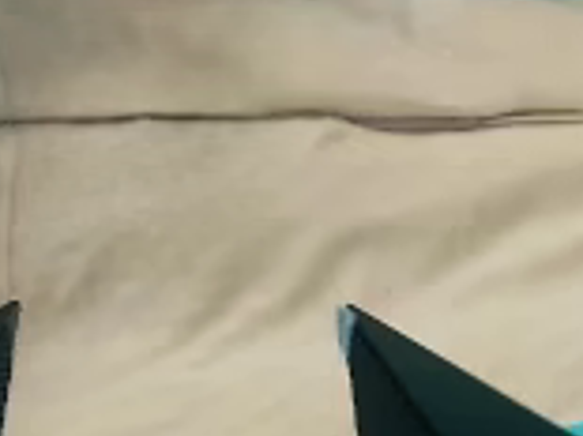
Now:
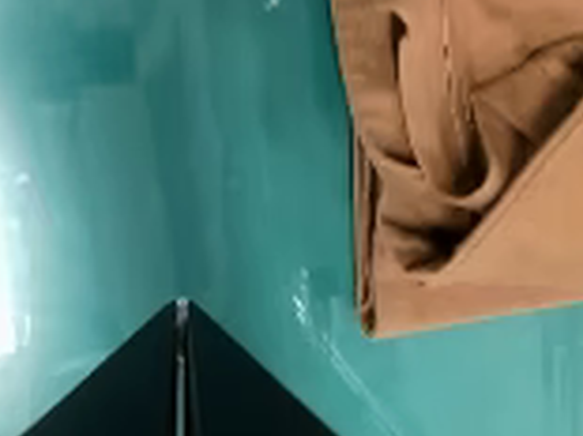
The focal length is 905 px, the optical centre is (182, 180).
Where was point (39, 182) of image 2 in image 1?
out of view
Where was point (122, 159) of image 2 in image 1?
out of view
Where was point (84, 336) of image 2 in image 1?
out of view
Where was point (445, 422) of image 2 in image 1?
out of view
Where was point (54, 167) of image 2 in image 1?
out of view
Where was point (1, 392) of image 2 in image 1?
out of view
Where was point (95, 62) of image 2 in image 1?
out of view
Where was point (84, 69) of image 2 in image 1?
out of view
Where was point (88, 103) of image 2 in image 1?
out of view
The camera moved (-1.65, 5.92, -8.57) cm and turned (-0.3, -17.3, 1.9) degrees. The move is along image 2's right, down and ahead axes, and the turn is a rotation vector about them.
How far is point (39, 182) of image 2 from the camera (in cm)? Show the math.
Same point in image 1: out of view, so can't triangulate
Depth: about 34.5 cm
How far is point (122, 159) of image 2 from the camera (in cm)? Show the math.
Same point in image 1: out of view, so can't triangulate
Depth: about 34.9 cm
